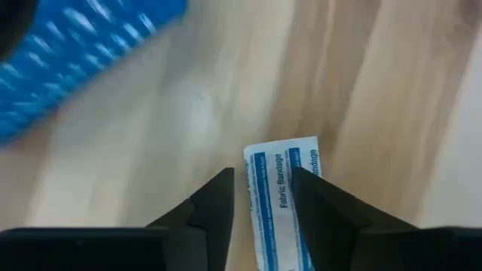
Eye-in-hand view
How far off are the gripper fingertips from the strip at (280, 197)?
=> 12 millimetres
